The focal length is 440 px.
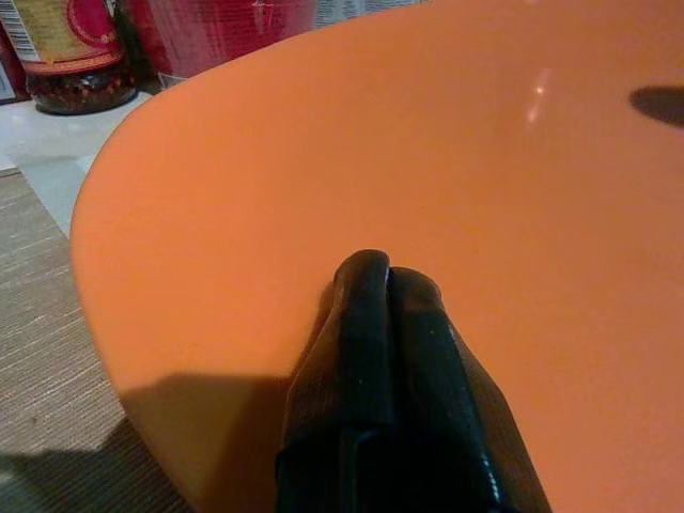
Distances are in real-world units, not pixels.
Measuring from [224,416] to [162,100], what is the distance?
11.4cm

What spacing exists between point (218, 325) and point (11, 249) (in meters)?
0.112

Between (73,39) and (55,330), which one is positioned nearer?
(55,330)

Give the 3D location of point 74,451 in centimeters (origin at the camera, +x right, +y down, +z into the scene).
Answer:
(-6.2, 4.4, 9.7)

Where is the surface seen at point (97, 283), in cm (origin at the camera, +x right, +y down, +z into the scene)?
(-6.1, 0.6, 10.4)

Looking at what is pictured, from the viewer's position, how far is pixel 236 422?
8.3 centimetres

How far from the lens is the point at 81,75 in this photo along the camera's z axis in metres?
0.256

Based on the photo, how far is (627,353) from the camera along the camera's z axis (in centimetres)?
9.8

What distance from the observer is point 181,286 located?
105mm

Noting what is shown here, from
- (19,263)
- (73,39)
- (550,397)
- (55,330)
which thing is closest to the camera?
(550,397)

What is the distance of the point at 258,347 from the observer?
96mm

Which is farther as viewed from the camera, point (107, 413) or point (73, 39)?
point (73, 39)

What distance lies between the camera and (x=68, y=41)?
245 millimetres

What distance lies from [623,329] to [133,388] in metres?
0.112

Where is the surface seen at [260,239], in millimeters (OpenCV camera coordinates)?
(-25, -5, 121)

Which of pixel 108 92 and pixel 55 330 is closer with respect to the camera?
pixel 55 330

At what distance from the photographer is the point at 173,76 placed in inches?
10.38

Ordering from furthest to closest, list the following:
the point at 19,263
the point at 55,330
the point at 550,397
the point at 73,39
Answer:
the point at 73,39 → the point at 19,263 → the point at 55,330 → the point at 550,397

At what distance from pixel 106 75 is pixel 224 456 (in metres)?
0.272

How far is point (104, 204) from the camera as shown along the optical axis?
4.68 inches

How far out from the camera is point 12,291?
0.138 metres

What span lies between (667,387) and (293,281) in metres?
0.087

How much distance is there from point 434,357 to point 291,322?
4.6 cm
